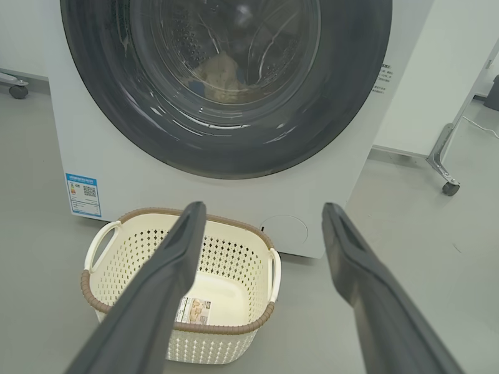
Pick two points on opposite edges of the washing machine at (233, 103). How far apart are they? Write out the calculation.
Real size ≈ 59.1 cm
Edge pixels: (52, 103), (388, 103)
Apparent size = 388 - 52 = 336 px
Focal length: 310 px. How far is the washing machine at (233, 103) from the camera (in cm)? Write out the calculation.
Depth = focal length × real size / apparent size = 310 × 59.1 / 336 = 54.5 cm
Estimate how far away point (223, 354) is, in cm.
45.0
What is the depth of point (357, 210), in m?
0.970
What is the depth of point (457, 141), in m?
1.800
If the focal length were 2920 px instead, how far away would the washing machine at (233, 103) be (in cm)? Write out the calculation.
Depth = focal length × real size / apparent size = 2920 × 59.1 / 336 = 513.6 cm
